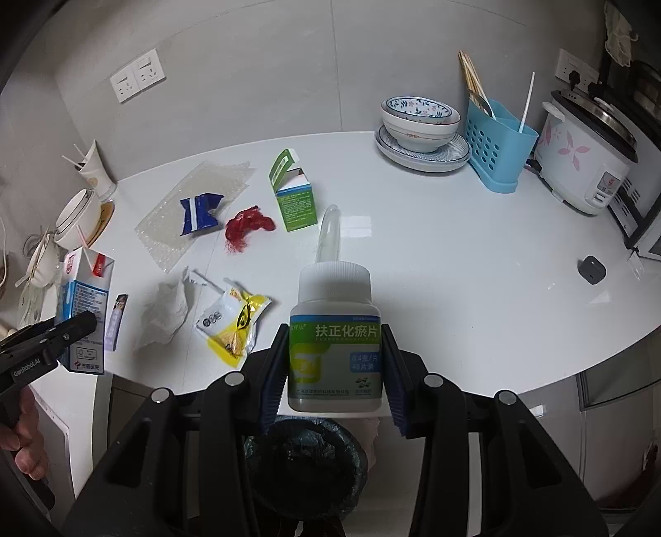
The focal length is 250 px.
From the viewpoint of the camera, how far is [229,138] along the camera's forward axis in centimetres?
51.8

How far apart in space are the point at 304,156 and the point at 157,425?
0.506 m

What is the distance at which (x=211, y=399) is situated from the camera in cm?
6.1

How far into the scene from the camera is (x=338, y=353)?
0.316ft

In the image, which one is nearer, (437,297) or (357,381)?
(357,381)

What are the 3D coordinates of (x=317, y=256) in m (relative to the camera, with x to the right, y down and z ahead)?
(-0.026, -0.017, 0.337)

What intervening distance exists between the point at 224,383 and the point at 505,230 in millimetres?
421

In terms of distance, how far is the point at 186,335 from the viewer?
0.935 feet

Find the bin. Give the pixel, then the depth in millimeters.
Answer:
(306, 467), 585 millimeters

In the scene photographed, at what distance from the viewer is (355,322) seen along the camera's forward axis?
10.0 centimetres

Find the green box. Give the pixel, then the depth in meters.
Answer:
(296, 203), 0.323 meters

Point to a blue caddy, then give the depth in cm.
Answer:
(498, 141), 32.5 cm

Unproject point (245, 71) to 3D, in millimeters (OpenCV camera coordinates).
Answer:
(-188, -404, 378)

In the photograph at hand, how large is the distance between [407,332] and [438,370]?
0.185ft

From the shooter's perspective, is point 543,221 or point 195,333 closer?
point 195,333

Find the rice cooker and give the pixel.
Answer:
(587, 157)

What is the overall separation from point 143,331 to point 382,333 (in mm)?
362

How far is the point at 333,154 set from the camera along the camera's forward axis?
470 millimetres

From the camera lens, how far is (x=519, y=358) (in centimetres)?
23.7

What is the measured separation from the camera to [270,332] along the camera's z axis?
0.283 meters

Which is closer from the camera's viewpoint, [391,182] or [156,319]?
[156,319]
